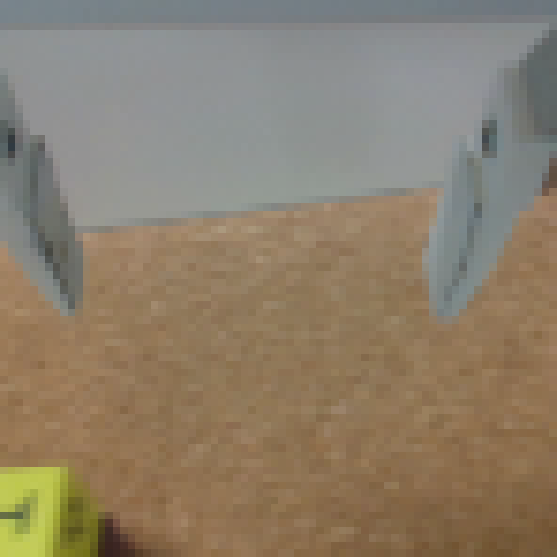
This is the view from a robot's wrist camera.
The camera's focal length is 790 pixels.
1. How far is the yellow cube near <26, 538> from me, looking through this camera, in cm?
24.1 cm or so.
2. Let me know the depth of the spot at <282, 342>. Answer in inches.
Its depth is about 13.9 in.
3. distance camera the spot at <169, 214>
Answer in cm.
41.5 cm.
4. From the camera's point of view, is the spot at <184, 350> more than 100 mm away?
Yes
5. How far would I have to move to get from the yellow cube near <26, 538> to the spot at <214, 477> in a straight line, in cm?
That's roughly 9.0 cm.
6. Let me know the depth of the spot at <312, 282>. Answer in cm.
Depth: 37.4 cm.
